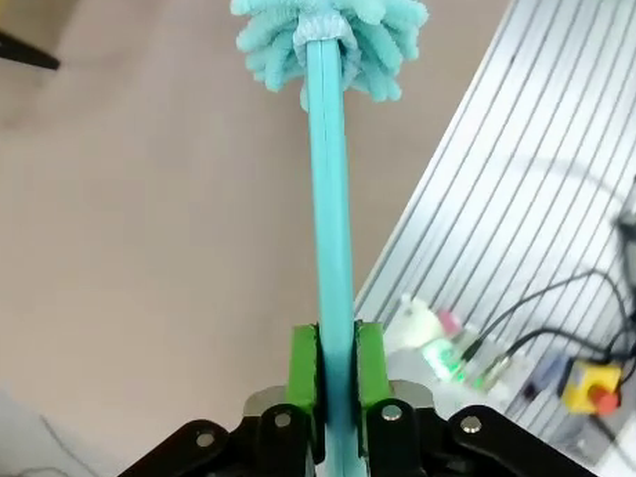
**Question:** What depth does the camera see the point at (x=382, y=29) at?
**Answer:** Approx. 13.7 centimetres

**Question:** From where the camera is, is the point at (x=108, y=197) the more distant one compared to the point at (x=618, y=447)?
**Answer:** No

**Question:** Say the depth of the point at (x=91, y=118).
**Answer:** Approx. 47.7 centimetres

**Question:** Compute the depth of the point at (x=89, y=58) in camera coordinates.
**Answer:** Approx. 46.4 centimetres

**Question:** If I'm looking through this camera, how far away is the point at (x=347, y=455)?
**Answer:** Approx. 13.9 centimetres

